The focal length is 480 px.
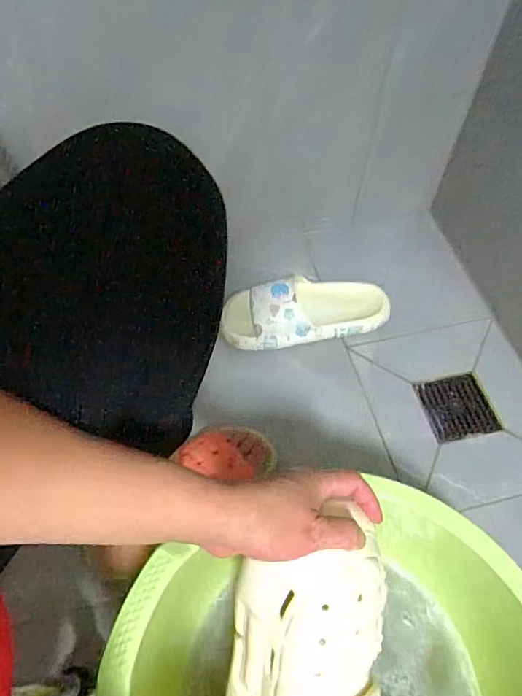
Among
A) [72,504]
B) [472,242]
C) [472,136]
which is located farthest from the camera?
[472,242]

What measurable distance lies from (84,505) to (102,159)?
20.7 cm

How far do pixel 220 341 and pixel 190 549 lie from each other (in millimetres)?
352

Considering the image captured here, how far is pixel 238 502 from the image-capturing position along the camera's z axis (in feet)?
1.021

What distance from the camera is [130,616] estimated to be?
39.9 centimetres

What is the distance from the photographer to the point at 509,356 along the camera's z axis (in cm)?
79.1

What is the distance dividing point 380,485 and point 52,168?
38.4 cm

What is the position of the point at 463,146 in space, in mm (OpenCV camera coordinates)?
(313, -312, 750)

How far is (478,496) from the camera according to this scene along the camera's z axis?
63.9cm

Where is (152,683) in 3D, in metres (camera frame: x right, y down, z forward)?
(-0.113, 0.347, 0.502)

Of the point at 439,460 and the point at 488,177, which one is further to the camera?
the point at 488,177

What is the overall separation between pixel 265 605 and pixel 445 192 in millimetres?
698

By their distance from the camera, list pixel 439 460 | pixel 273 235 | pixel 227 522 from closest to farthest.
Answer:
pixel 227 522
pixel 439 460
pixel 273 235

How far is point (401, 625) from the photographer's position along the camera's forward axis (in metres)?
0.514

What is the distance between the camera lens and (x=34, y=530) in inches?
10.59

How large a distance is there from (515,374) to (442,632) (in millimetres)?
424

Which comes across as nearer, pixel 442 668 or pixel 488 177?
pixel 442 668

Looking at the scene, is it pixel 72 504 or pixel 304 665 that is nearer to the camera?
pixel 72 504

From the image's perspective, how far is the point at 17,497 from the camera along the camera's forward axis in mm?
258

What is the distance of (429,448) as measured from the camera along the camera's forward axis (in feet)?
2.222

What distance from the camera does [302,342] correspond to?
73.8 centimetres

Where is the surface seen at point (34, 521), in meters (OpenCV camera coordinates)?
(-0.124, 0.095, 0.265)

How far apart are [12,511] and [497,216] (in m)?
0.796
